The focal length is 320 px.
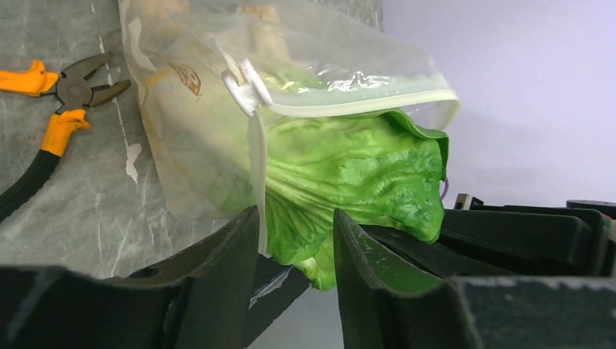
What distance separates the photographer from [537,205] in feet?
2.112

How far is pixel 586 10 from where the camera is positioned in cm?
53.1

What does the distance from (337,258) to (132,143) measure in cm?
22.5

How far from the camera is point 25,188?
0.663ft

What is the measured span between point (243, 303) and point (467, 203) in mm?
177

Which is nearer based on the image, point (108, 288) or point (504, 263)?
point (108, 288)

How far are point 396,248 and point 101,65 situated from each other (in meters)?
0.245

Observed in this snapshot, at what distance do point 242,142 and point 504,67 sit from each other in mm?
641

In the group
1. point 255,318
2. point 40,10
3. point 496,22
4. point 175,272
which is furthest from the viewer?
point 496,22

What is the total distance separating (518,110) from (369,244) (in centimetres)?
66.6

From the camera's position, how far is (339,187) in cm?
15.4

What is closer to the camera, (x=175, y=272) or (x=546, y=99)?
(x=175, y=272)

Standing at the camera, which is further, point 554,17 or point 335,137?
point 554,17

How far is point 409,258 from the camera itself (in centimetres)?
17.9

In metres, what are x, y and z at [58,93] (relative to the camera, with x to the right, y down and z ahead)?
(-0.166, -0.054, 0.214)

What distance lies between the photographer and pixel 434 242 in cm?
17.6

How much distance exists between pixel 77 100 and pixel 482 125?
0.684 meters

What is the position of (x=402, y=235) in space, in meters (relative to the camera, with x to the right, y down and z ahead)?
(0.053, 0.034, 0.179)

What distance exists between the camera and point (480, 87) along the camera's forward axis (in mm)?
644

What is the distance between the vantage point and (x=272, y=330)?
1.379 feet

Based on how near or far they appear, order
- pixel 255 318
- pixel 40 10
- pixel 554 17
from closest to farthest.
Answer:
pixel 40 10 → pixel 255 318 → pixel 554 17

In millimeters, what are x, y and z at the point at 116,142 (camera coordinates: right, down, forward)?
(-153, -26, 257)

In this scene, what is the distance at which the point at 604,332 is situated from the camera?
0.030 meters
